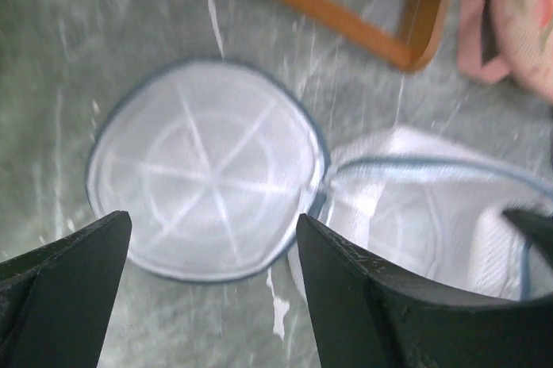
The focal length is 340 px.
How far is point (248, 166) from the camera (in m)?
0.248
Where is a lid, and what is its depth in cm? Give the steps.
Position in the image: (207, 161)
Edges: (141, 86), (274, 259)
Size in pixels = sqrt((274 - 141)^2 + (259 - 86)^2) = 218 px
True size ≈ 15.9 cm
Distance from the camera = focal length * true size / size in pixels = 340 * 15.9 / 218 = 24.8 cm
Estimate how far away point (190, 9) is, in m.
0.253
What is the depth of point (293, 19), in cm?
28.4
